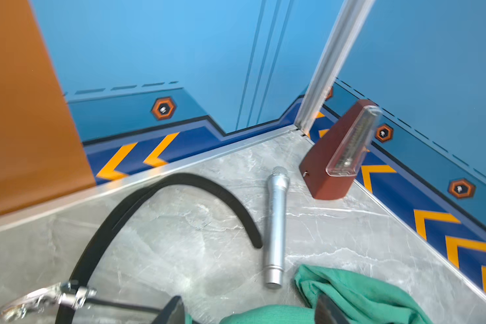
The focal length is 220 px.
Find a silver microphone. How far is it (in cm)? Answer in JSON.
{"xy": [278, 181], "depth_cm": 45.2}
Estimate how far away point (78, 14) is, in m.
0.25
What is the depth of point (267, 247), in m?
0.39
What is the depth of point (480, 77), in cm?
41.9
